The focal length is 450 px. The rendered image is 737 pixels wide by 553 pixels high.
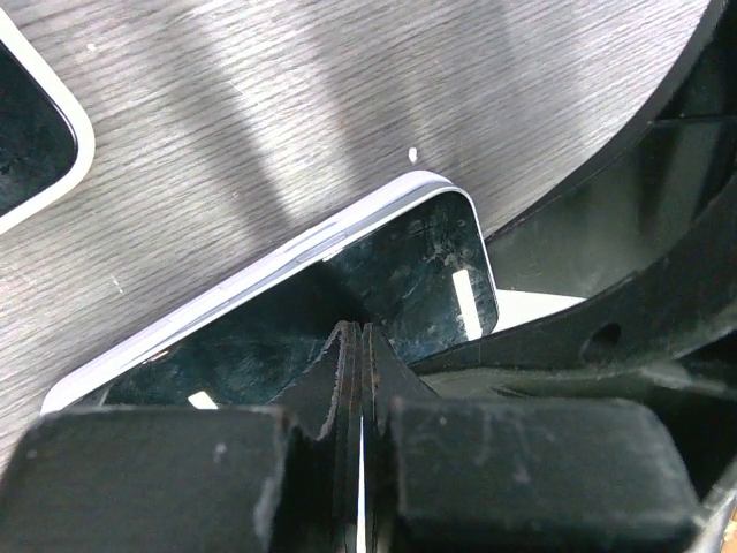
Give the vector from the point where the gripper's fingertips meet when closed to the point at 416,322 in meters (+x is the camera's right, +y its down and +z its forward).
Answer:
(0.020, -0.003, 0.015)

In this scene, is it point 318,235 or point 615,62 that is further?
point 615,62

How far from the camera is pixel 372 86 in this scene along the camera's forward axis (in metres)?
0.14

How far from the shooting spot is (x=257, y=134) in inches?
5.15

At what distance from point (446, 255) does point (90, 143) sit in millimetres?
109

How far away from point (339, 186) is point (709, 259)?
10.8 cm

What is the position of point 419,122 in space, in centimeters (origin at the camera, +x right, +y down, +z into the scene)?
(1.7, -5.3, 15.2)

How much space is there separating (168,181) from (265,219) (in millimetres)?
30

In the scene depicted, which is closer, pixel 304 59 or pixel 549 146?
pixel 304 59

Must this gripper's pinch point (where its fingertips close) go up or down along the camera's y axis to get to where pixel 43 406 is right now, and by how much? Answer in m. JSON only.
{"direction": "down", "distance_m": 0.019}

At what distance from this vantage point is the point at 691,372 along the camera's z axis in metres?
0.07

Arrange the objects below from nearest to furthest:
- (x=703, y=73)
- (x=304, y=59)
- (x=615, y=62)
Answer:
(x=703, y=73), (x=304, y=59), (x=615, y=62)

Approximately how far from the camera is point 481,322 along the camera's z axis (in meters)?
0.18

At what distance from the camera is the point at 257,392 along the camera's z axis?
0.15 metres

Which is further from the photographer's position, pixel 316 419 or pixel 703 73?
pixel 703 73

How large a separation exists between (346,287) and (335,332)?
0.70 inches

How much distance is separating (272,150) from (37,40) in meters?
0.06

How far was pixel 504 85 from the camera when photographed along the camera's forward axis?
16.1 centimetres

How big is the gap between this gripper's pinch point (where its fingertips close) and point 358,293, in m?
0.01

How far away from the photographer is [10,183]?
10.1cm

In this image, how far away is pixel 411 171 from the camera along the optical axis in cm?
15.8

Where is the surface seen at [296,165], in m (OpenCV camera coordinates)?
(-0.023, -0.035, 0.140)

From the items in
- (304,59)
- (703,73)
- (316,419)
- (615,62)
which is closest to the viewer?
(316,419)

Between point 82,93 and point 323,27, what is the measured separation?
0.214 feet

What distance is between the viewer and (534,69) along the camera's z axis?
16.4 centimetres

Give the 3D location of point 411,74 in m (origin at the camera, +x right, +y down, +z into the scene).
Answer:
(0.013, -0.065, 0.144)

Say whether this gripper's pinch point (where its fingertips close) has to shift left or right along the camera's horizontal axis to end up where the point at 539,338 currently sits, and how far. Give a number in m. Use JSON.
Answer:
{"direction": "right", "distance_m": 0.041}
